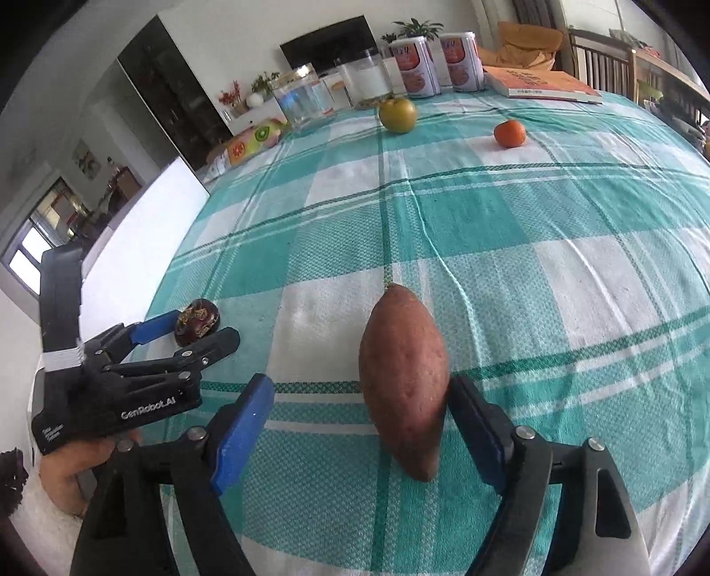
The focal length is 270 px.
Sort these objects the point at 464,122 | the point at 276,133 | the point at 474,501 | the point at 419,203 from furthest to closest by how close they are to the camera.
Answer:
the point at 276,133 > the point at 464,122 > the point at 419,203 > the point at 474,501

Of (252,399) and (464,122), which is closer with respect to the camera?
(252,399)

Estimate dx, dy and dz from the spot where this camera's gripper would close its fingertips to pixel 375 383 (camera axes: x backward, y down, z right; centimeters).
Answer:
(2.7, -0.6, 0.5)

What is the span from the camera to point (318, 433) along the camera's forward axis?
0.127 meters

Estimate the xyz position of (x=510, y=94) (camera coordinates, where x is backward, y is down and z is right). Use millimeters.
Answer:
(-280, -329, 236)

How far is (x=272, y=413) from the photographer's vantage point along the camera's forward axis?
142mm

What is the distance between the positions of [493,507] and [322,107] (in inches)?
21.85

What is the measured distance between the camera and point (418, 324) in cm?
11.0

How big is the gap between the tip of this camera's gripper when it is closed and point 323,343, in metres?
0.039

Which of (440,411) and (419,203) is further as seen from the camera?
(419,203)

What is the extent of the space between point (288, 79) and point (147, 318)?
1.450 ft

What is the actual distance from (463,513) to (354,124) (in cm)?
46.7

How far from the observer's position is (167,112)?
1974mm

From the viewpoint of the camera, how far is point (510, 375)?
111 mm

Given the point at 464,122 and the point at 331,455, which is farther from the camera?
the point at 464,122

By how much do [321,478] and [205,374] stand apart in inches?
4.82

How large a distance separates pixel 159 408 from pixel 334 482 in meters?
0.097

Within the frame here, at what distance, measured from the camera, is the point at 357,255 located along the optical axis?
0.627ft

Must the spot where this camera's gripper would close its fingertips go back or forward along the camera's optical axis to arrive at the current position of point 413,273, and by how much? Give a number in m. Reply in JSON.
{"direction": "forward", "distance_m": 0.035}

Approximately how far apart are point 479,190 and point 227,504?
28.1cm

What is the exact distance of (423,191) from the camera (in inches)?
8.18

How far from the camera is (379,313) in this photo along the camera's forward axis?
0.118 metres

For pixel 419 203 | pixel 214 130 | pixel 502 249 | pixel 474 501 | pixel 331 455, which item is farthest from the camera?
pixel 214 130

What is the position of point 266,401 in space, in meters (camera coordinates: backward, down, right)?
(-0.105, 0.040, -0.039)

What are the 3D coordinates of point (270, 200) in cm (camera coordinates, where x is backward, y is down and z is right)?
(-29.5, -12.4, -10.6)

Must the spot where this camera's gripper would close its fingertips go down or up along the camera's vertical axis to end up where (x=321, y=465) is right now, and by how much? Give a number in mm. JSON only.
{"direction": "down", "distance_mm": 43}

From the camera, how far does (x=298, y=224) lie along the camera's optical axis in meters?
0.240
